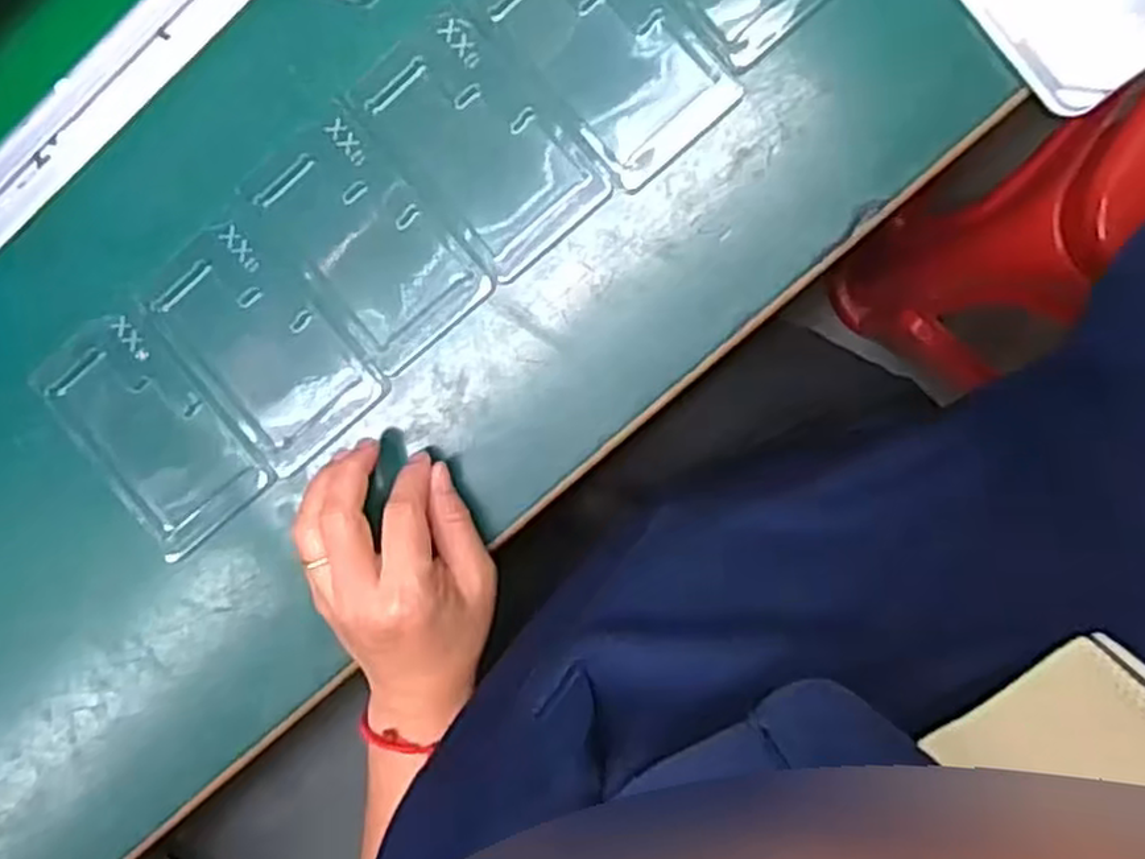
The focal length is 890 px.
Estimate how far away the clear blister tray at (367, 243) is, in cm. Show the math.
Opposite edges: (285, 144), (444, 334)
True size ≈ 12.8 cm
Size in pixels = √((444 − 285)² + (334 − 144)²) = 248 px
Depth = focal length × true size / size in pixels = 890 × 12.8 / 248 = 45.9 cm
